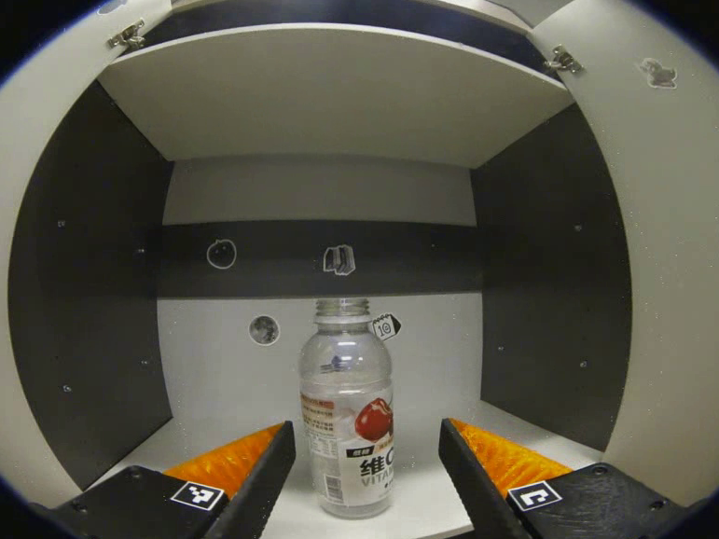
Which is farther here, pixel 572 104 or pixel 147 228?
pixel 147 228

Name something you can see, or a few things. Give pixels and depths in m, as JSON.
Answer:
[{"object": "red-fruit label", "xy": [346, 410], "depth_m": 0.149}]

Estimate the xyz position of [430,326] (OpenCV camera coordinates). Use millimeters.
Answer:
(98, 89, 397)

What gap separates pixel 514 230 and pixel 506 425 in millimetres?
289

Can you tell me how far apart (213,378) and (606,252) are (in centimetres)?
47.5

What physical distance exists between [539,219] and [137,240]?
47.1 centimetres

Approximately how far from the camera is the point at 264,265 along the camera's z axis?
14.32 inches

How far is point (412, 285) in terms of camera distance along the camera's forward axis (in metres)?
0.40

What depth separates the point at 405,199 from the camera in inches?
16.14

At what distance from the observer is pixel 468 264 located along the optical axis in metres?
0.42

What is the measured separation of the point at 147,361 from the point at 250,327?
149 mm

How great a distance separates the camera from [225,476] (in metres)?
0.08

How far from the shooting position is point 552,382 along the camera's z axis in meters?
0.26

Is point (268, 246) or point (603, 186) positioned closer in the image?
point (603, 186)

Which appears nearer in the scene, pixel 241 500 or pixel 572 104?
pixel 241 500

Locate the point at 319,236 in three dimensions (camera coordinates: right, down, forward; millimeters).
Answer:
(-52, -49, 381)

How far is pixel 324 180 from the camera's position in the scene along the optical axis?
0.39 m

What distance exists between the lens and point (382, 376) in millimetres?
162
